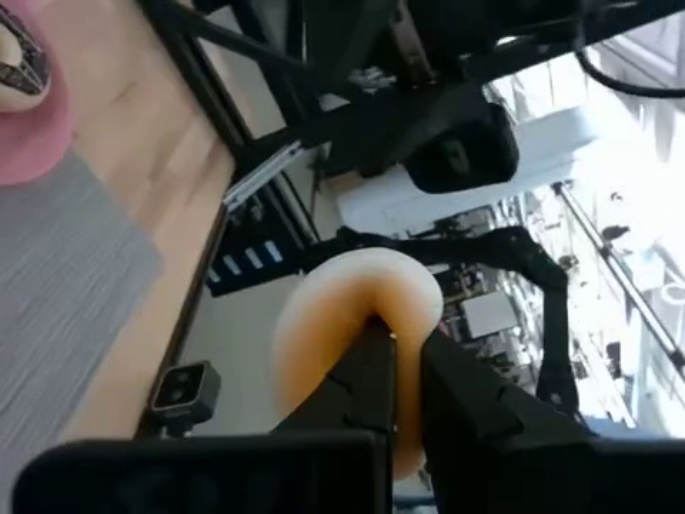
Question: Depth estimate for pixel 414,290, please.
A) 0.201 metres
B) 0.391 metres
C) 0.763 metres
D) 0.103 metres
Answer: D)

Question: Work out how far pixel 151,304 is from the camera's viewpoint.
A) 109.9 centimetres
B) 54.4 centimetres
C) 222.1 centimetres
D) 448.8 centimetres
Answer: B)

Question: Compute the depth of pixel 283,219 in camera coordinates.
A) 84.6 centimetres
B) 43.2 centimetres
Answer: A)

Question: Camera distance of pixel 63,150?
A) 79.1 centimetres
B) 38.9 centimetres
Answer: B)

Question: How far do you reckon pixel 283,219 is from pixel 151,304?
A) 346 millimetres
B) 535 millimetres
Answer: A)

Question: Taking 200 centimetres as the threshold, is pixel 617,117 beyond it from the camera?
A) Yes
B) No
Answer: A)

